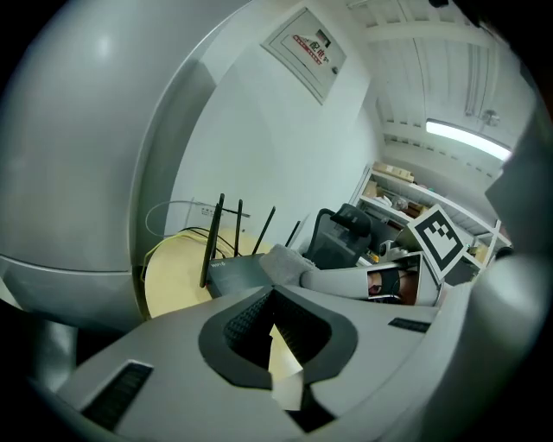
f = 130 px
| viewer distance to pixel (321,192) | 1.020 metres |
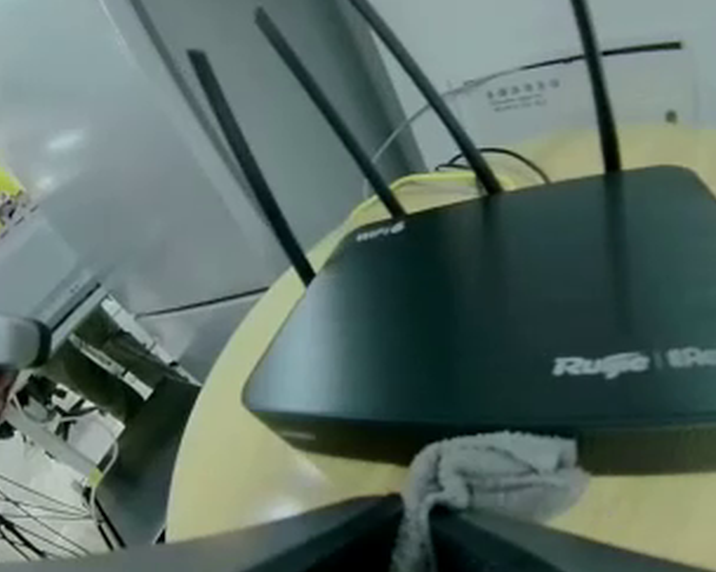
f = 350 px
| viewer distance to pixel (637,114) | 0.328 metres |
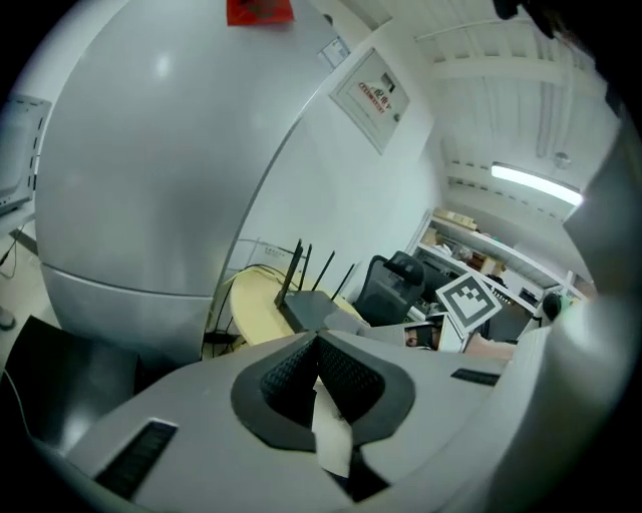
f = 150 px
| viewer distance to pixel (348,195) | 0.862 metres |
